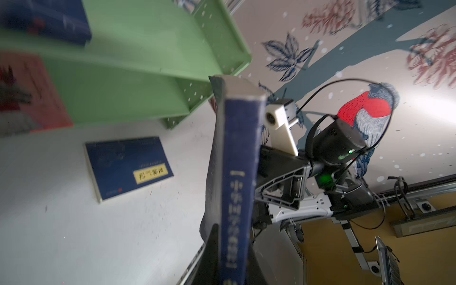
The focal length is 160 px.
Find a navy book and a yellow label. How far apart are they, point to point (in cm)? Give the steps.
Navy book: at (129, 163), depth ~ 41.1 cm
Yellow label: at (149, 173), depth ~ 43.9 cm
Gap in the image plane ~ 4.9 cm
Depth gap = 43.9 - 41.1 = 2.8 cm
Distance = sqrt(gap in the image plane**2 + depth gap**2) = sqrt(4.9**2 + 2.8**2) = 5.6 cm
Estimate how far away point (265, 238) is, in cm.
72.3
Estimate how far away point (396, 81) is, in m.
0.55
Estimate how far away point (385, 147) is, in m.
0.62
